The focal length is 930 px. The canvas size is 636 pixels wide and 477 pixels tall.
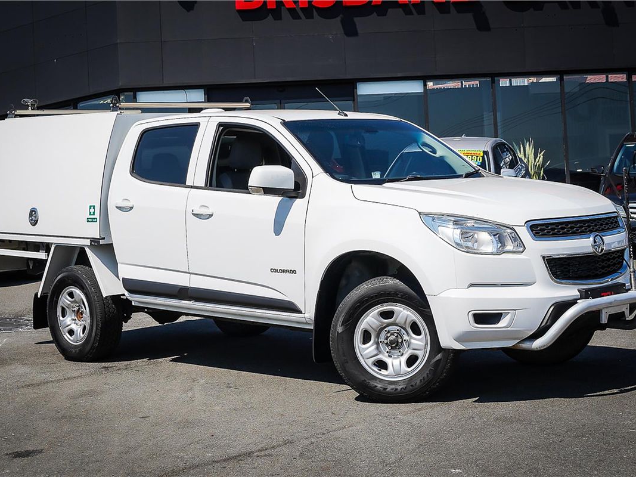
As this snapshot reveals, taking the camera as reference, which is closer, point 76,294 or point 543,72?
point 76,294

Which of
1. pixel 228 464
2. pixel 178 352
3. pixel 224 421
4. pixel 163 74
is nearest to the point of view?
pixel 228 464

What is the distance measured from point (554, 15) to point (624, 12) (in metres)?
1.71

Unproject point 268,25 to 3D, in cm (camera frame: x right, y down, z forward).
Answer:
(-116, -500, 2197)

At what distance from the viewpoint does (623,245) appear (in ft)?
20.5

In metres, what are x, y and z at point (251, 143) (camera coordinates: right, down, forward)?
(-0.51, -0.72, 7.11)

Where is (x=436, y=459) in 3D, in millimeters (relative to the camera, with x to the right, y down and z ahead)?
(611, 1143, 4837)

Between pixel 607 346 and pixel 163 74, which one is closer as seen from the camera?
pixel 607 346

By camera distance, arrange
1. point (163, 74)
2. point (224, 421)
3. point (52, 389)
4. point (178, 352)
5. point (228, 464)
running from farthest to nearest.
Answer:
point (163, 74)
point (178, 352)
point (52, 389)
point (224, 421)
point (228, 464)

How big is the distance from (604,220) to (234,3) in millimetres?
17123

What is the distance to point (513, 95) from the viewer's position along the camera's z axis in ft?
73.5

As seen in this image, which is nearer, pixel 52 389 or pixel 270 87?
pixel 52 389

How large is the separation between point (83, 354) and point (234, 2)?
15.4 meters

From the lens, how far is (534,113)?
22.5 m

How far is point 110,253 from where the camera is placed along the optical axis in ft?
26.1

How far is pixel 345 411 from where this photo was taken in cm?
598

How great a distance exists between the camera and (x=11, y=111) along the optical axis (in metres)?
9.05

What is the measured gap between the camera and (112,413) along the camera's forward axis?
6.19m

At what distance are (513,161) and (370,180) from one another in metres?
7.85

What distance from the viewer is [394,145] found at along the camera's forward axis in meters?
7.13

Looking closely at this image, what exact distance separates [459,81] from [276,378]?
16.4 metres

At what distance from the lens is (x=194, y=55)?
72.5 feet

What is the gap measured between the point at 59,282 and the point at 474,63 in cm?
1580
